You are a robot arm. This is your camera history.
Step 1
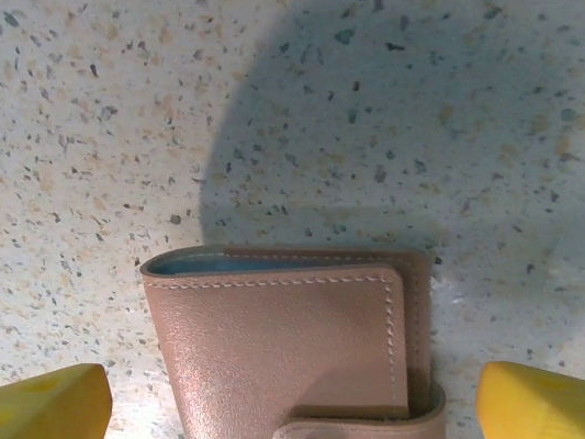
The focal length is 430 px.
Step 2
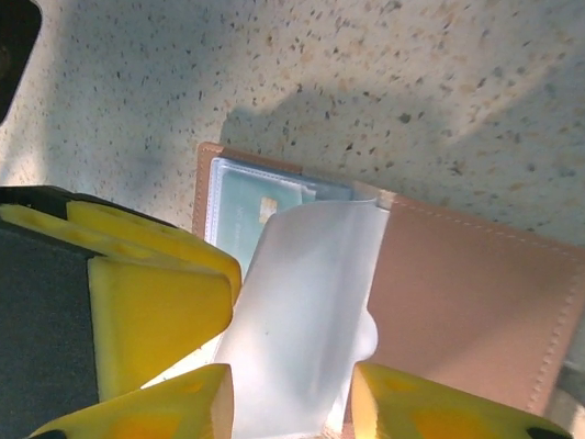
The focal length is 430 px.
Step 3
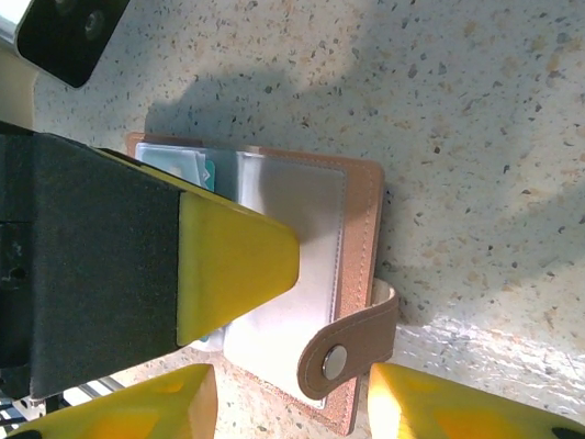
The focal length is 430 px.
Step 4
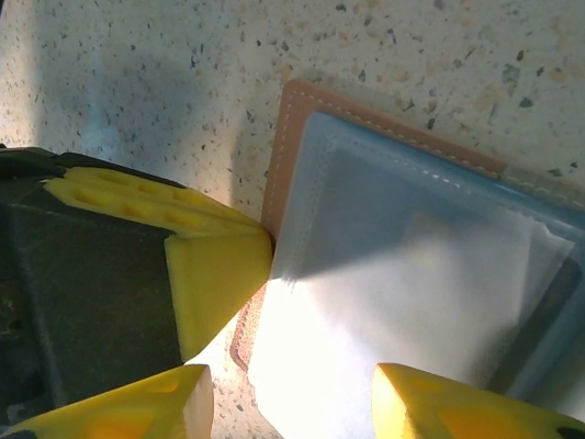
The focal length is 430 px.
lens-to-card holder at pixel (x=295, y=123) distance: 12 cm
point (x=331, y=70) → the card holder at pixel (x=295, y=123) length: 2 cm
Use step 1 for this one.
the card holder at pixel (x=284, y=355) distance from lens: 11 cm
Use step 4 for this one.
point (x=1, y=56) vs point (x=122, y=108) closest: point (x=122, y=108)
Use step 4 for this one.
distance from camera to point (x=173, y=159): 16 cm
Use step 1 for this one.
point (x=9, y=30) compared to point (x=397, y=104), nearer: point (x=397, y=104)
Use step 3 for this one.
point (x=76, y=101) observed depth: 28 cm
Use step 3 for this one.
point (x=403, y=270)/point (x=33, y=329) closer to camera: point (x=33, y=329)
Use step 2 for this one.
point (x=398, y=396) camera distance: 7 cm
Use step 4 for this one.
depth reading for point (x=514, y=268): 8 cm
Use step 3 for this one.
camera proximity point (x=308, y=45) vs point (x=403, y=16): point (x=403, y=16)
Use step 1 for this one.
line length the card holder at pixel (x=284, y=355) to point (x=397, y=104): 7 cm
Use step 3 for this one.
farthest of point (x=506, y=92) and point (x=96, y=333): point (x=506, y=92)
